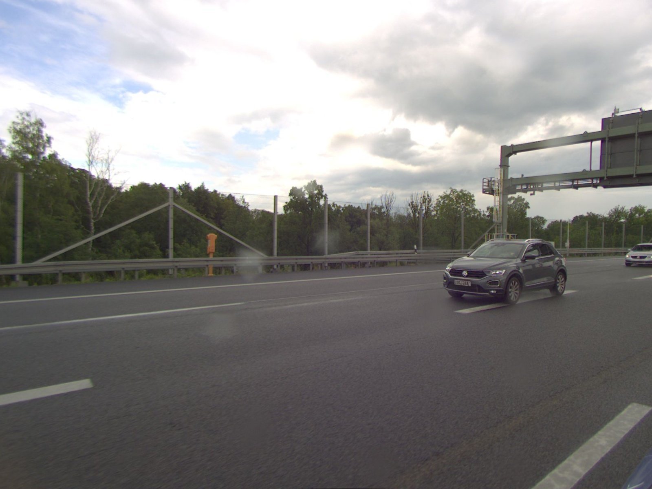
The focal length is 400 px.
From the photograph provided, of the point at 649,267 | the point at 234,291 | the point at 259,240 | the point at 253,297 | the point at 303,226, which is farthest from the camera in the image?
the point at 303,226

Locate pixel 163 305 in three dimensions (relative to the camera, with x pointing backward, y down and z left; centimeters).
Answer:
(-906, 128, 355)

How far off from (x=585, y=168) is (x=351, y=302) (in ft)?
103

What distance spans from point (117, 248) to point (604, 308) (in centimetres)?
4158

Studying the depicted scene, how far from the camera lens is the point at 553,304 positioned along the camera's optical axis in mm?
9206

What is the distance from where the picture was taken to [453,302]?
953 cm

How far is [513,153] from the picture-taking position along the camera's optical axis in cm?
3732

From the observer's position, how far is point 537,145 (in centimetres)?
3511

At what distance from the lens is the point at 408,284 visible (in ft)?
43.5

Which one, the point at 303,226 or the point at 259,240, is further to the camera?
the point at 303,226

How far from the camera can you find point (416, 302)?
9.28 m

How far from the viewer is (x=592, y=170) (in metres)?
31.5

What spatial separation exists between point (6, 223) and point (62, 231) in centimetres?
488

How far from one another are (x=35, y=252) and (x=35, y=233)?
178 centimetres

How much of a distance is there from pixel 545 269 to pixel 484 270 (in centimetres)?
202

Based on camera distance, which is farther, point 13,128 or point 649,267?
point 13,128

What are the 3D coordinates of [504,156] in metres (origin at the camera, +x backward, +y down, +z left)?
(-37.46, -8.01, -16.93)

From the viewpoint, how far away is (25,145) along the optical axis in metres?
42.8

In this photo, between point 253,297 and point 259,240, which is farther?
point 259,240

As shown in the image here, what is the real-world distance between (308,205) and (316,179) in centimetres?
412

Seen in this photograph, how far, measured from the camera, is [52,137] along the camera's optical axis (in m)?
46.2

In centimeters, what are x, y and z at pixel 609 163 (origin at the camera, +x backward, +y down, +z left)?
(-3051, -610, -2217)

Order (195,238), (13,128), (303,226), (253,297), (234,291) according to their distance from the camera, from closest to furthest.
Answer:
(253,297)
(234,291)
(13,128)
(303,226)
(195,238)
